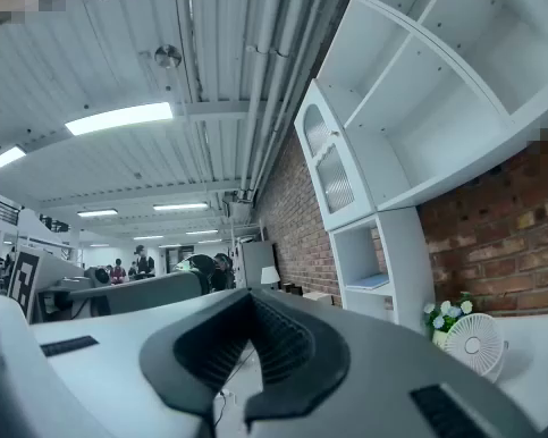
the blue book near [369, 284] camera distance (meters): 0.6
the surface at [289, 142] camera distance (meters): 1.8
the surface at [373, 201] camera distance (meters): 0.5
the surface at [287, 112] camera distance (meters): 1.7
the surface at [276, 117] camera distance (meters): 1.7
